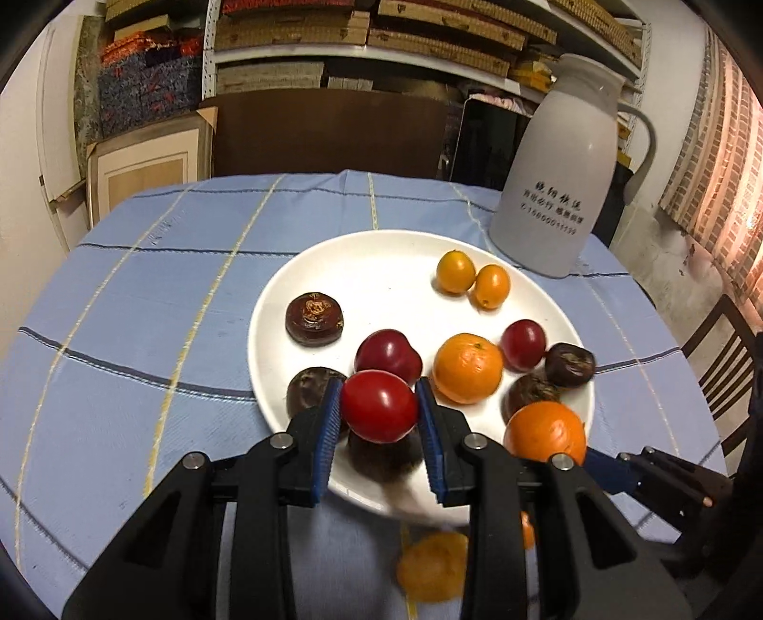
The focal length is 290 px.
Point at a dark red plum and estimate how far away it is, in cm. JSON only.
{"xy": [389, 356], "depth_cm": 16.6}
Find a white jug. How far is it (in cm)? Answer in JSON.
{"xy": [567, 167], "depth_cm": 25.4}
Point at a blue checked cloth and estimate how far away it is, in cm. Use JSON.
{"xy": [142, 305], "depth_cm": 21.6}
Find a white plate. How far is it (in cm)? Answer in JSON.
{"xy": [381, 266], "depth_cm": 27.7}
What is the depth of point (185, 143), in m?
0.739
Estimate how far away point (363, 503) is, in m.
0.111
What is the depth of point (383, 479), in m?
0.131
